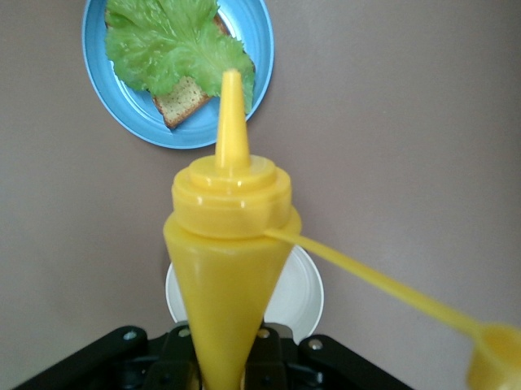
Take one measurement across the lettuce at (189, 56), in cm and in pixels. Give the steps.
Physical size: about 14.1 cm
Opposite edges: (107, 56), (248, 56)
Apparent size = 248 - 107 = 141 px
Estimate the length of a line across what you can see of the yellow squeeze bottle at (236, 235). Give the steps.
Physical size: about 3.8 cm
Opposite edges: (173, 211), (287, 255)
Apparent size = sqrt((287 - 173)^2 + (255 - 211)^2) = 122 px
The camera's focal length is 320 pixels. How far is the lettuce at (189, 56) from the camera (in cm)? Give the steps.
Depth = focal length * physical size / apparent size = 320 * 14.1 / 141 = 32.0 cm
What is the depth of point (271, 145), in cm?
36.1
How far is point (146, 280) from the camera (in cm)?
42.0
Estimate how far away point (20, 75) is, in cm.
34.7
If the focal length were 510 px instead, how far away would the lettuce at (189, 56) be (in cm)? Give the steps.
Depth = focal length * physical size / apparent size = 510 * 14.1 / 141 = 51.0 cm
